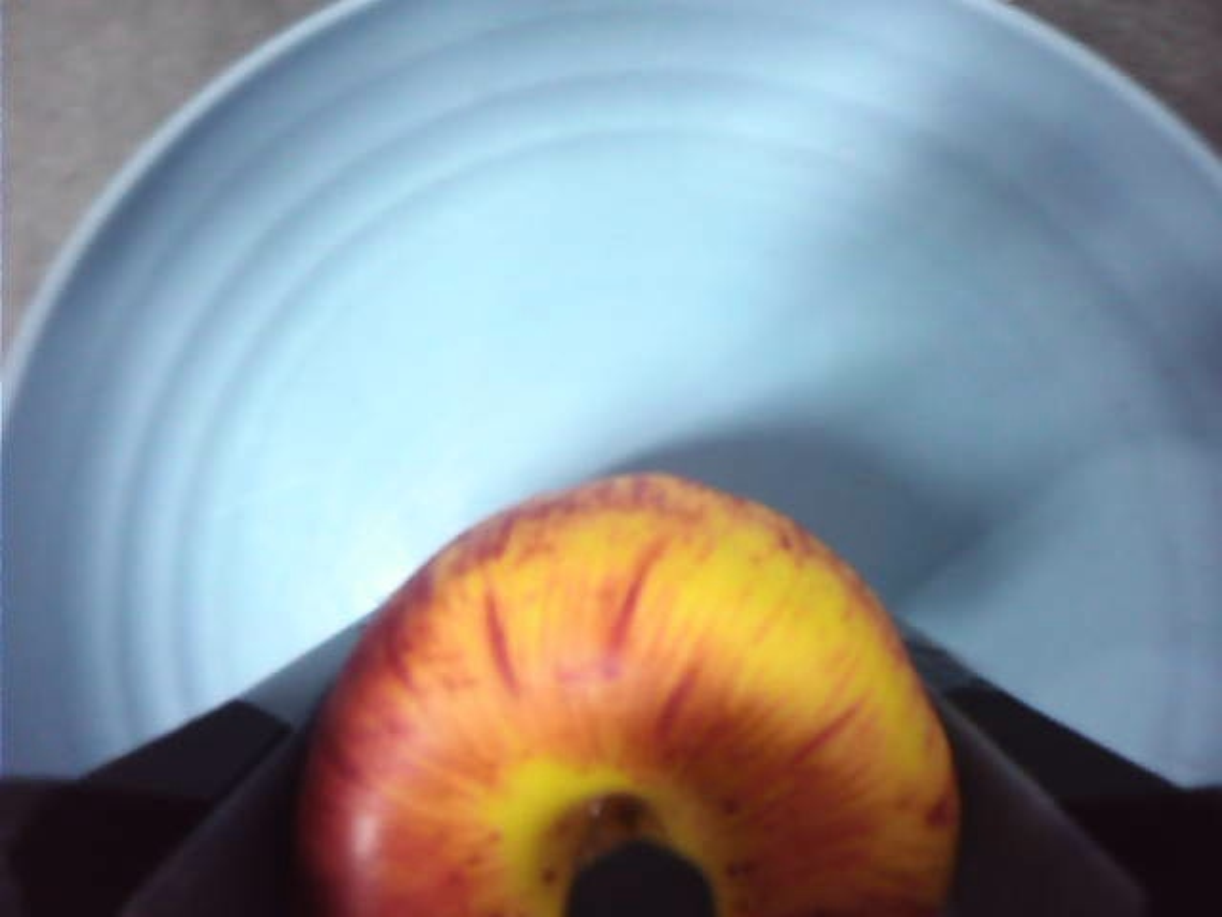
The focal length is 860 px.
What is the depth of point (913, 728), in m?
0.081
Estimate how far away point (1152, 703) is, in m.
0.127
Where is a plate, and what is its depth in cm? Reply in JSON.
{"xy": [860, 266], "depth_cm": 12.8}
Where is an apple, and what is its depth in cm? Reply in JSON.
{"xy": [638, 660], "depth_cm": 7.5}
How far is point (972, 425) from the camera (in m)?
0.129
